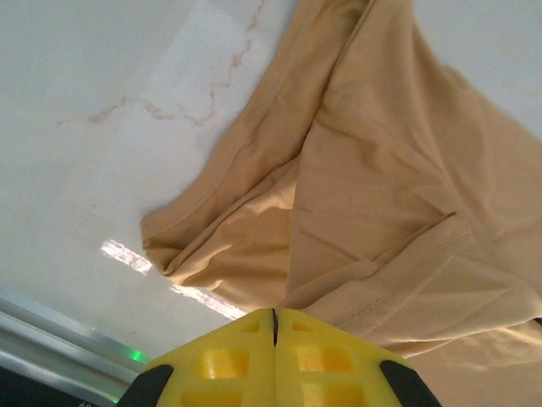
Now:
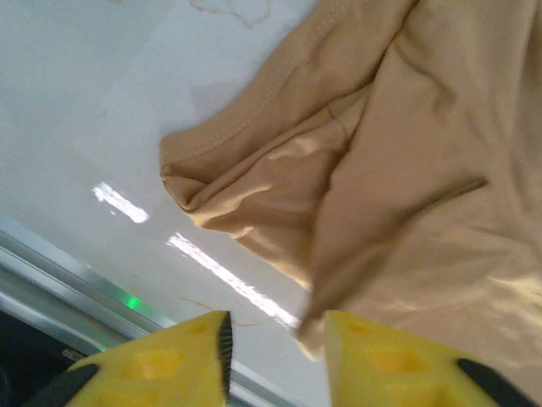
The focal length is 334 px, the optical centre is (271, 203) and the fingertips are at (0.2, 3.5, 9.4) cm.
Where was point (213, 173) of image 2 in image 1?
[185, 240]
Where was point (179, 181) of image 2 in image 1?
[158, 251]
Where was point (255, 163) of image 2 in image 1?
[216, 228]
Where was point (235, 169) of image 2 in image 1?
[201, 235]
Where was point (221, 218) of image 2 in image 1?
[195, 276]
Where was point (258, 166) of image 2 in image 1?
[219, 230]
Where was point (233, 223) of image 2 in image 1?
[205, 279]
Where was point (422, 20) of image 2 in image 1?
[333, 97]
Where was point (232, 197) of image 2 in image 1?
[201, 258]
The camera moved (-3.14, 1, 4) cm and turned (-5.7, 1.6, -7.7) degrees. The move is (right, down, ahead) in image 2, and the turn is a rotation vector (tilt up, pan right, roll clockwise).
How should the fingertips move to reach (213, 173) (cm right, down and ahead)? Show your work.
Match in image 1: (185, 240)
Lens distortion: small
Without the rotation = (185, 240) rotated by (5.7, -1.6, 7.7) degrees = (173, 194)
Disparity in x = 173 - 213 = -40 px
Pixels from centre = 173 - 271 = -98 px
Depth = (focal length * move right - pixels from centre * move ahead) / disparity = (334 * (-3.14) - (-98) * 4) / (-40) = (-1048.76 - (-392)) / (-40) = -656.76 / (-40) = 16.4 cm
Right of the camera = (x - centre x) * depth / focal length = (213 - 271) * 16.4 / 334 = -2.8 cm
Down from the camera = (y - centre y) * depth / focal length = (173 - 203) * 16.4 / 334 = -1.5 cm
From the fingertips = (right, down, depth) - fingertips = (-2.8, -1.5, 16.4) - (0.2, 3.5, 9.4) = (-3.0, -5.0, 7.0) cm
If I closed now, would that point be between the fingertips? no
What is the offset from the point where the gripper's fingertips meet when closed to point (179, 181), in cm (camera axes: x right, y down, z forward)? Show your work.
Match in image 1: (158, 251)
Lens distortion: small
Without the rotation = (158, 251) rotated by (5.7, -1.6, 7.7) degrees = (145, 202)
Disparity in x = 145 - 179 = -34 px
Pixels from centre = 145 - 271 = -126 px
Depth = (focal length * move right - pixels from centre * move ahead) / disparity = (334 * (-3.14) - (-126) * 4) / (-34) = (-1048.76 - (-504)) / (-34) = -544.76 / (-34) = 16.0 cm
Right of the camera = (x - centre x) * depth / focal length = (179 - 271) * 16.0 / 334 = -4.4 cm
Down from the camera = (y - centre y) * depth / focal length = (181 - 203) * 16.0 / 334 = -1.1 cm
From the fingertips = (right, down, depth) - fingertips = (-4.4, -1.1, 16.0) - (0.2, 3.5, 9.4) = (-4.6, -4.6, 6.6) cm
If I closed now, would that point be between the fingertips? no
